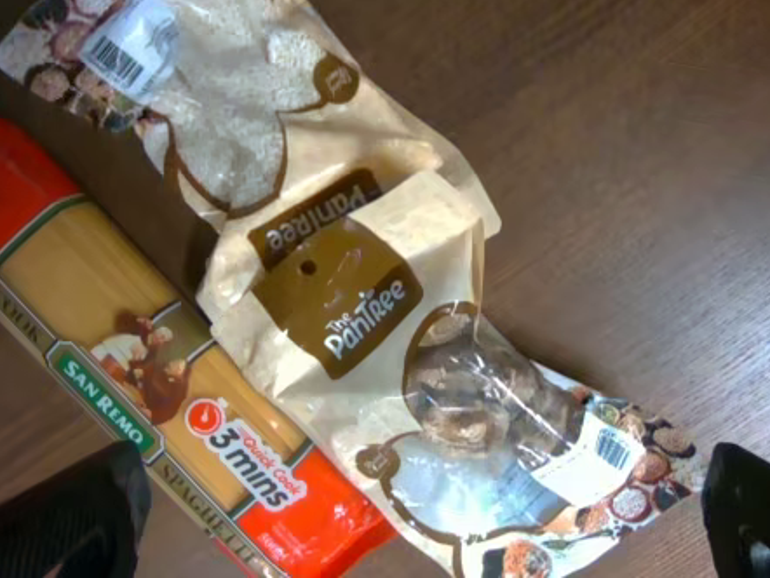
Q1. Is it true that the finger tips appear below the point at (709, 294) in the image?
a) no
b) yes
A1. b

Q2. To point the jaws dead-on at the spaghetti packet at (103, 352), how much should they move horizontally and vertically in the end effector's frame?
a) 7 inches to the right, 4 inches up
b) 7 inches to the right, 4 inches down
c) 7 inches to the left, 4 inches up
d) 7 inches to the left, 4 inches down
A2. d

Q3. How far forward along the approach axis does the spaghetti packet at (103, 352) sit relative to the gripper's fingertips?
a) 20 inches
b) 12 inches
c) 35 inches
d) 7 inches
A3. d

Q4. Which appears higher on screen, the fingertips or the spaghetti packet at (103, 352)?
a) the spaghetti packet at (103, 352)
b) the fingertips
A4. a

